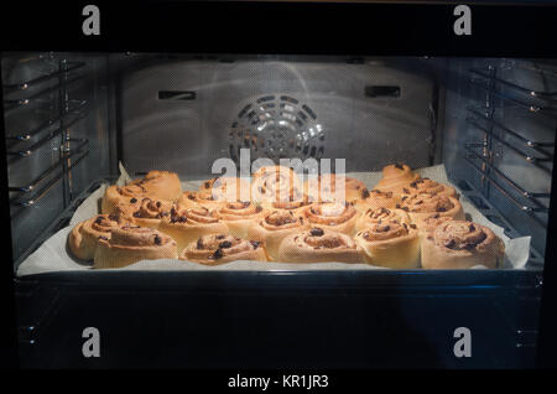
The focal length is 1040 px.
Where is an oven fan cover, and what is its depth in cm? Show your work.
Pixel: (276, 129)
Edge pixels: (230, 128), (323, 133)
Size in the image = √((323 - 230)² + (133 - 128)²) = 93 px
Real size ≈ 13.5 cm
Distance = focal length × real size / size in the image = 1040 × 13.5 / 93 = 151.0 cm
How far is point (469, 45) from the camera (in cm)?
129.8
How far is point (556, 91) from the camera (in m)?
1.412
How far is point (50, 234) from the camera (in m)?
1.556
